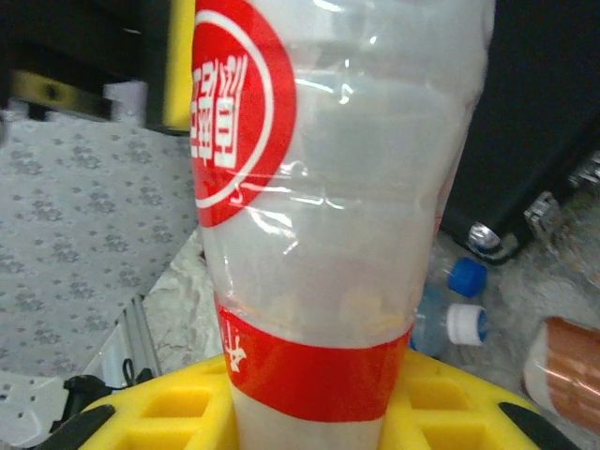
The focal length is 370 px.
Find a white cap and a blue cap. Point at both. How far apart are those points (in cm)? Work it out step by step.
White cap: pixel (464, 324), depth ≈ 27.2 cm
Blue cap: pixel (465, 277), depth ≈ 29.9 cm
Gap across the image ≈ 3.4 cm
Depth gap = 29.9 − 27.2 = 2.7 cm
Distance = √(gap across the image² + depth gap²) = √(3.4² + 2.7²) = 4.3 cm
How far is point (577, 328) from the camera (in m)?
0.219
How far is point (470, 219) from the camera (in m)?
0.288
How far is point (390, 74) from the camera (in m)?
0.051
